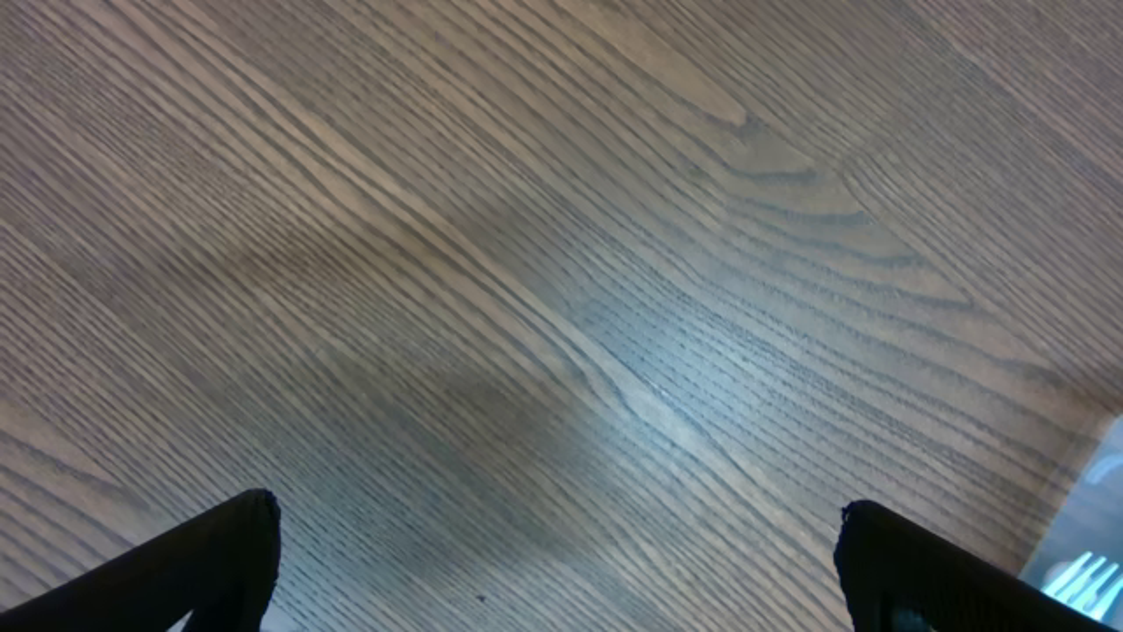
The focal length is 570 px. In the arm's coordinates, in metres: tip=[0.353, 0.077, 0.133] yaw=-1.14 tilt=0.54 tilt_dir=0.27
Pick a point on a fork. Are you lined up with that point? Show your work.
Fork: at (1074, 587)
Spot straight below the gripper: (527, 424)
Error right in the picture: about 0.244 m
Error up in the picture: about -0.070 m
Picture right, in the arm's axes = (cos(yaw), sin(yaw)) = (cos(-1.14), sin(-1.14)) = (0.418, -0.909)
Picture up, in the arm's axes = (-sin(yaw), cos(yaw)) = (0.909, 0.418)
Move = error right * picture right + error up * picture up = 0.244 * (0.418, -0.909) + (-0.070) * (0.909, 0.418) = (0.038, -0.251) m
New position = tip + move = (0.353, 0.077) + (0.038, -0.251) = (0.391, -0.174) m
Length of the move = sqrt(0.038^2 + (-0.251)^2) = 0.254 m
Lined up (within 0.02 m)? 0.254 >= 0.02, so no
